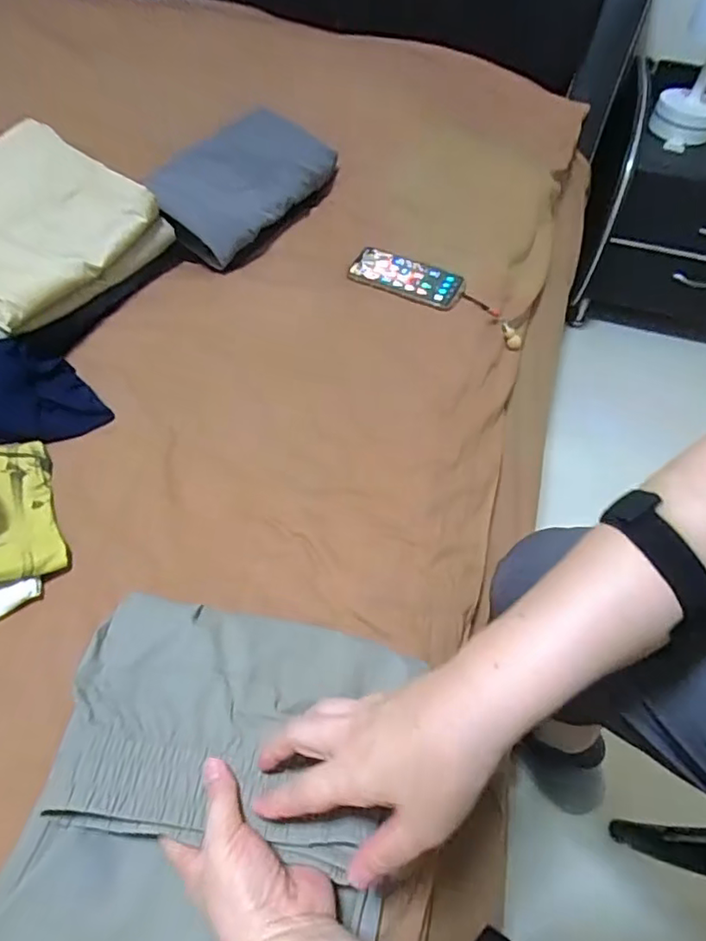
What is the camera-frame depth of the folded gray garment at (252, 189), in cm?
84.5
